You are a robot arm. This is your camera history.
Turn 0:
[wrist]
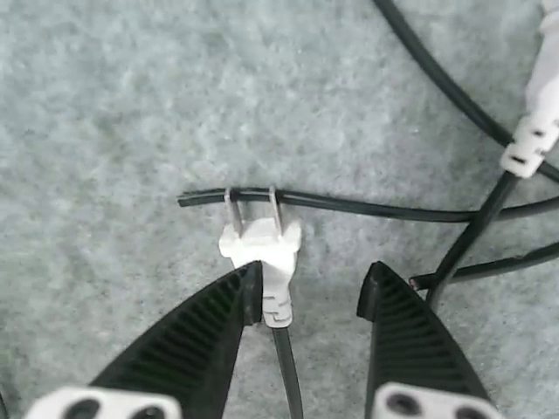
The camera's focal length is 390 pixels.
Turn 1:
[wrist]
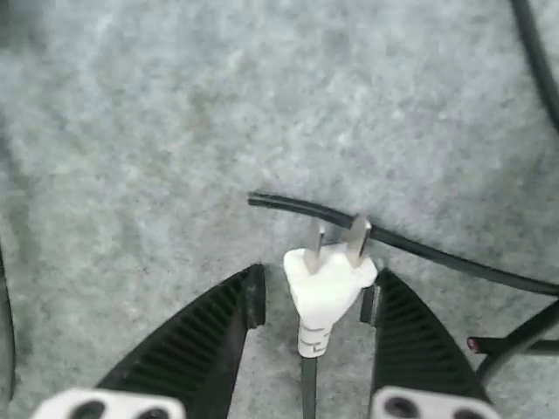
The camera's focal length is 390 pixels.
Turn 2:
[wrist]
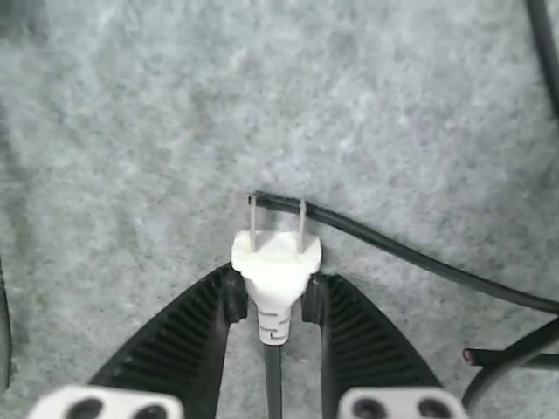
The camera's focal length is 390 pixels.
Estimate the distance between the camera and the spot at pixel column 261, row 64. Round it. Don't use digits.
nine centimetres
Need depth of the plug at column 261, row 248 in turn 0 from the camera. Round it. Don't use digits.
thirteen centimetres
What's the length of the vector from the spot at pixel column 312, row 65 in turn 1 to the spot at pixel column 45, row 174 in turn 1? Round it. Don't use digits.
eight centimetres
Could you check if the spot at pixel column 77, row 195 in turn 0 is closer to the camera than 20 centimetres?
yes
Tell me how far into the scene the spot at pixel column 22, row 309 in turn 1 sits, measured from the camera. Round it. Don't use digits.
thirteen centimetres
